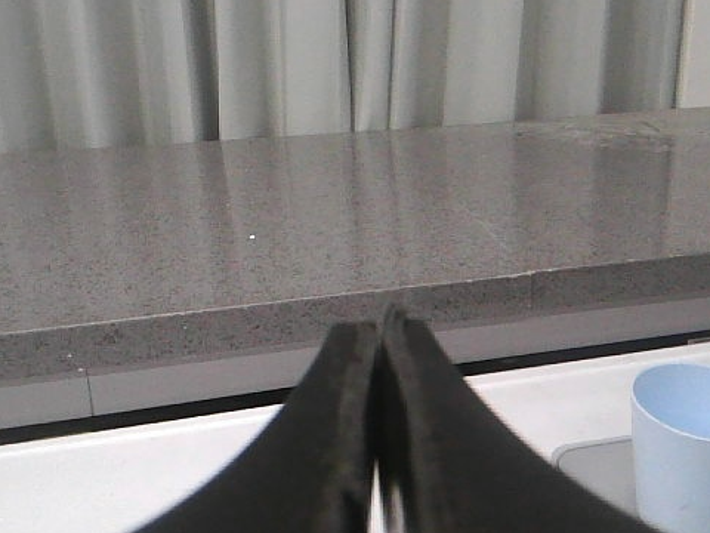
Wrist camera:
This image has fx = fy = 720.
In camera coordinates, the spot at pixel (34, 2) has a depth of 104.2 cm.
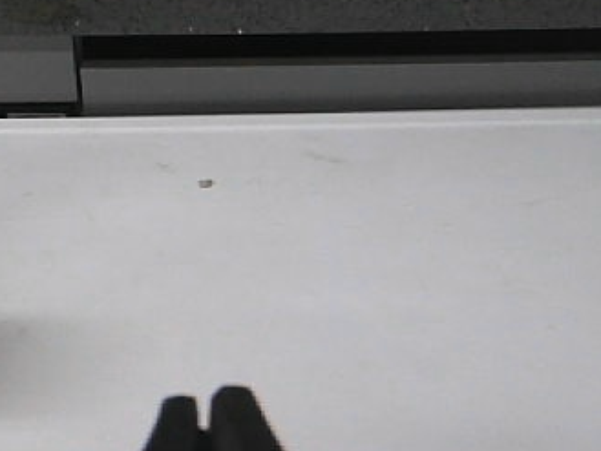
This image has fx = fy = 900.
In camera coordinates, the spot at pixel (234, 419) has a depth of 10.3 cm.
